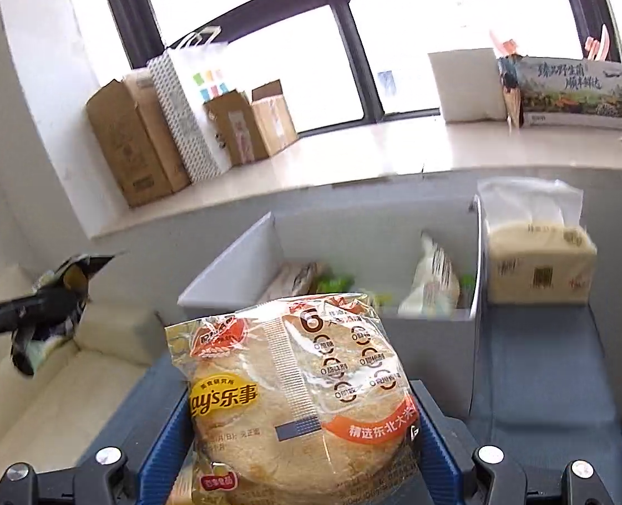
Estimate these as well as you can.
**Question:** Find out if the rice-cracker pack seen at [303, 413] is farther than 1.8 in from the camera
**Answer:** Yes.

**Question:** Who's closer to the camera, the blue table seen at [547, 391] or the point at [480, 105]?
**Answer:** In the comparison between the blue table seen at [547, 391] and the point at [480, 105], the closer to the camera is the blue table seen at [547, 391].

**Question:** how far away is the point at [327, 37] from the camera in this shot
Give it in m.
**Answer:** From the lens, the point at [327, 37] is about 0.897 m away.

